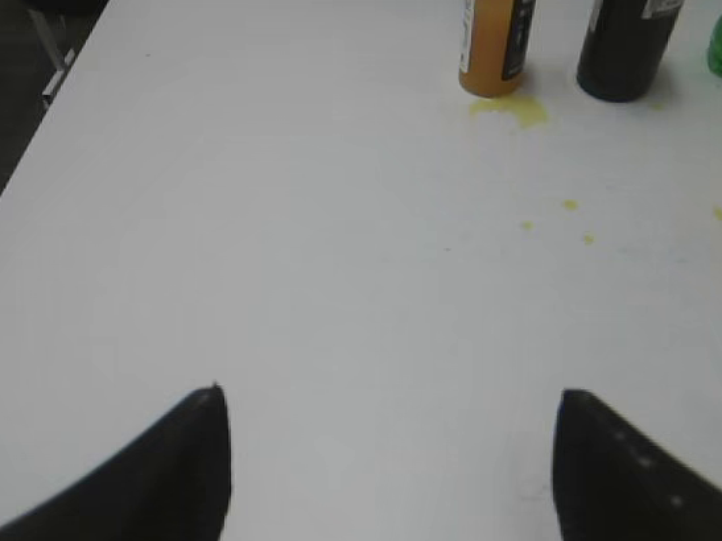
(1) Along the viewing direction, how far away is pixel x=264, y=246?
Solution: Roughly 388 millimeters
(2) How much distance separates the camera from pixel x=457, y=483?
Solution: Roughly 296 millimeters
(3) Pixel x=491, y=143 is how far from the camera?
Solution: Roughly 442 millimeters
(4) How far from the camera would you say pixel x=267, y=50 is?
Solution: Roughly 514 millimeters
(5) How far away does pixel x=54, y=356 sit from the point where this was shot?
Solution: Roughly 344 millimeters
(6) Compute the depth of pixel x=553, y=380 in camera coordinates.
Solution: Roughly 328 millimeters
